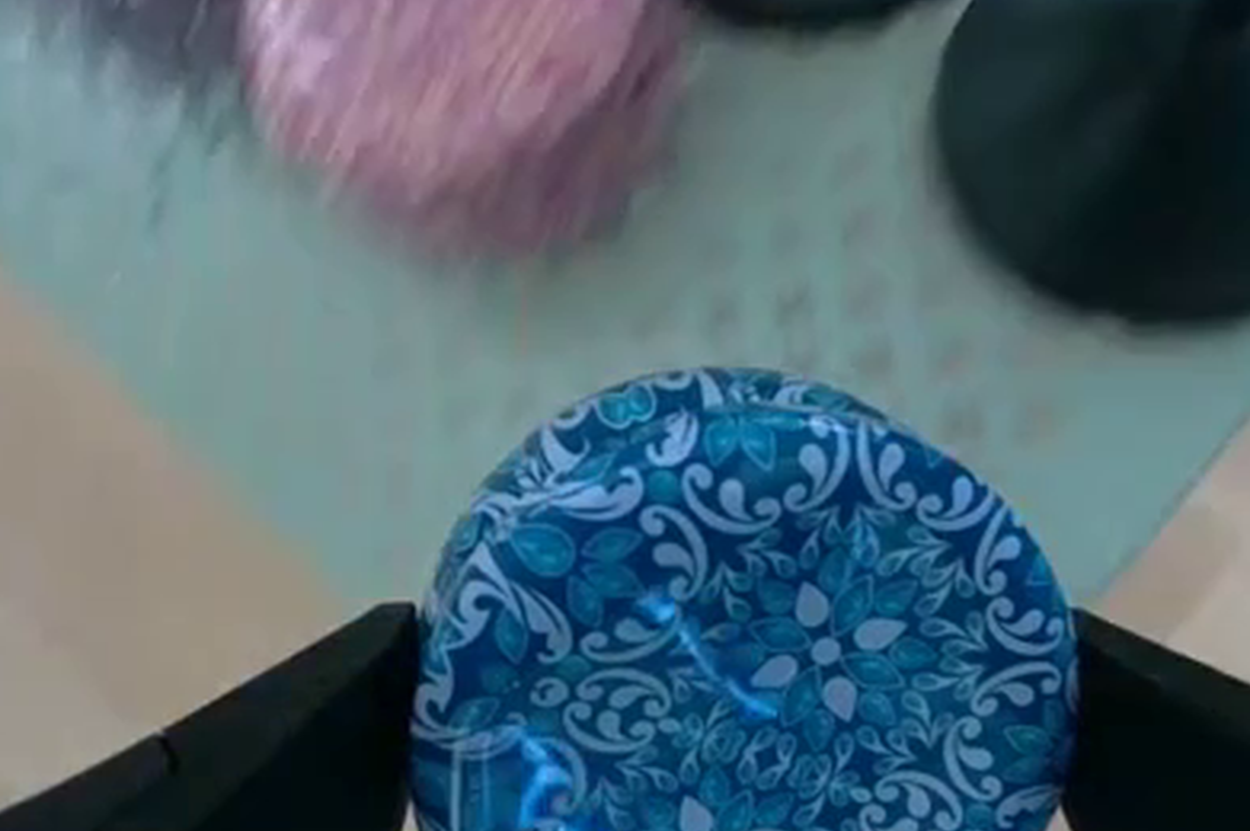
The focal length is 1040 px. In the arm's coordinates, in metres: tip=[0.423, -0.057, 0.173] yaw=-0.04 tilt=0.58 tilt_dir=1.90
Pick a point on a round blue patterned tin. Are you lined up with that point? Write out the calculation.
Round blue patterned tin: at (743, 695)
Where the gripper would land: (743, 652)
Offset right in the image ≈ 0.003 m
Offset up in the image ≈ -0.004 m
Image right, in the arm's axes = (cos(yaw), sin(yaw)) = (cos(-0.04), sin(-0.04)) = (0.999, -0.040)
Image up, in the arm's axes = (-sin(yaw), cos(yaw)) = (0.040, 0.999)
Move = offset right × image right + offset up × image up = 0.003 × (0.999, -0.040) + (-0.004) × (0.040, 0.999) = (0.003, -0.004) m
Target = tip + move = (0.423, -0.057) + (0.003, -0.004) = (0.426, -0.061) m
Length of the move = √(0.003² + (-0.004)²) = 0.005 m
Lined up (within 0.02 m)? 0.005 < 0.02, so yes
